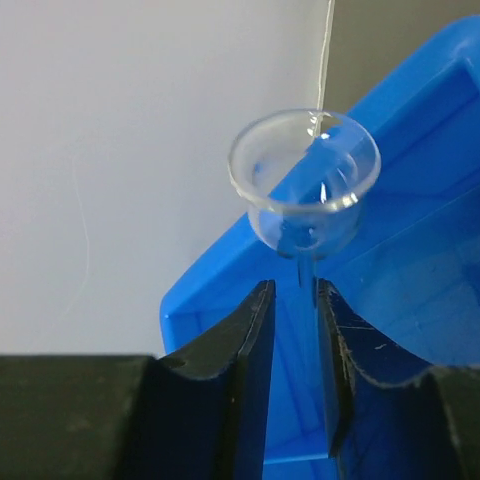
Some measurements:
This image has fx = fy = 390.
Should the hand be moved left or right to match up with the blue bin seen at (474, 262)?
right
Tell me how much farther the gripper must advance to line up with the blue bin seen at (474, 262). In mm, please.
16
